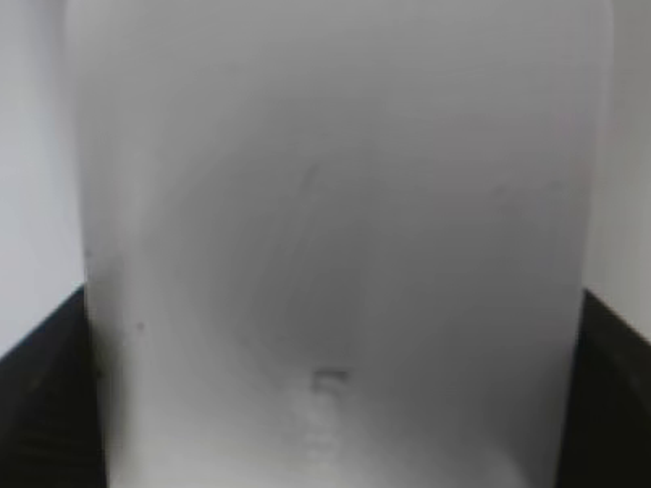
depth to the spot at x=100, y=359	4.0 inches.
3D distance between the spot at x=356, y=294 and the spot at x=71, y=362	1.4 inches.
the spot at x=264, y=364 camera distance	4.0 inches.
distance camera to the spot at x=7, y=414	3.3 inches.
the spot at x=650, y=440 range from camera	3.1 inches.
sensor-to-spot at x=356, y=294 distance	3.8 inches.
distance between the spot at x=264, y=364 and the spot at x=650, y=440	1.8 inches.
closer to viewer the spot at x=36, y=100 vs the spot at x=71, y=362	The spot at x=71, y=362.
